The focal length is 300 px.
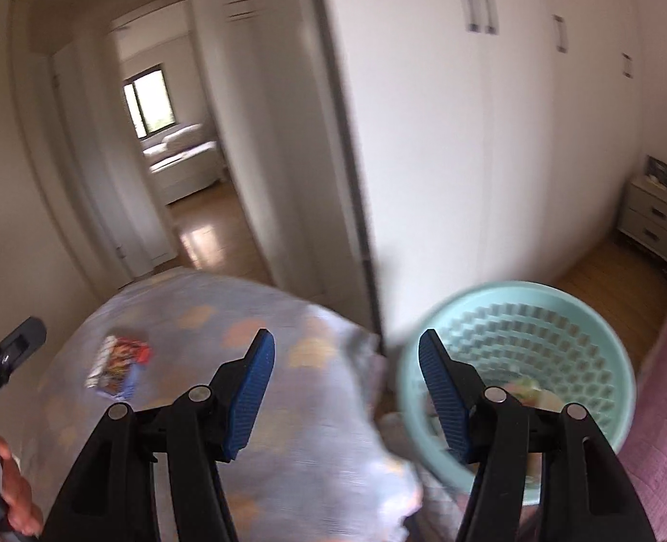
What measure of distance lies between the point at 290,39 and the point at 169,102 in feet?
15.84

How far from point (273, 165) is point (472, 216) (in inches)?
27.09

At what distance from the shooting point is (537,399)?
0.32m

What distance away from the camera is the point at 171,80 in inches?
141.12

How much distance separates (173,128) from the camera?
13.089 feet

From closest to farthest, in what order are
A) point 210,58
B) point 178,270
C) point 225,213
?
point 178,270
point 210,58
point 225,213

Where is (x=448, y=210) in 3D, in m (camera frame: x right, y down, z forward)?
(0.252, -0.132, 0.609)

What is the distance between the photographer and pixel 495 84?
0.48 meters

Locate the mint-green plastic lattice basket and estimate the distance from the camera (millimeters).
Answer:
(567,328), 284 millimeters

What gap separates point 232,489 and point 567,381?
16.21 inches

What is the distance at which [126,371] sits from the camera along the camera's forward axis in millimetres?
290

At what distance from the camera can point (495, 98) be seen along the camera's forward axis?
0.50m

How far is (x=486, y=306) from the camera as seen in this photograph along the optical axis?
327 mm

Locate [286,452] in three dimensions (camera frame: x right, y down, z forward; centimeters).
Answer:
(-4.1, 15.3, 21.5)

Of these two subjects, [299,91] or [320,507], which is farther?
[299,91]

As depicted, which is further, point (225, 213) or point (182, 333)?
point (225, 213)

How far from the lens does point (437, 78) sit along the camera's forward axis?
432 millimetres

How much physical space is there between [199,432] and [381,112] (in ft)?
1.58
